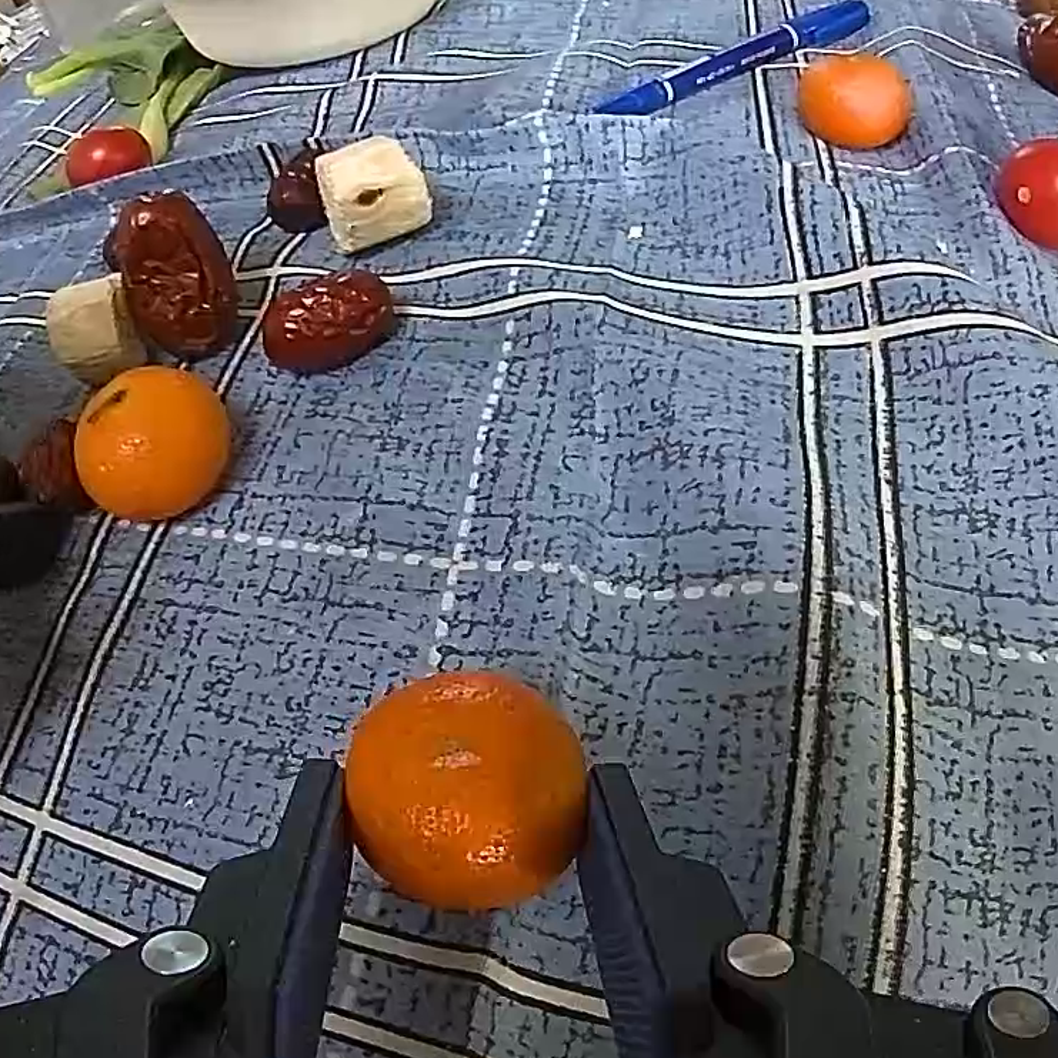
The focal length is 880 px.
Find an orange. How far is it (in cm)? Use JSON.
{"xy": [464, 780], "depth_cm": 10.4}
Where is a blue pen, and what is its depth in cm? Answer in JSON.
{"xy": [821, 26], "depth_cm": 25.3}
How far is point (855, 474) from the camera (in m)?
0.15
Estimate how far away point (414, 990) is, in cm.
12.1
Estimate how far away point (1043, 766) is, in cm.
11.4
